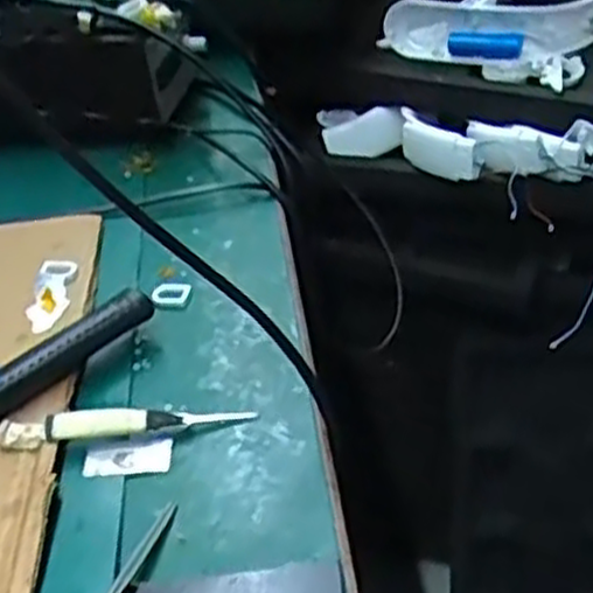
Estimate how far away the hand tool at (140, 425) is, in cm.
42.9
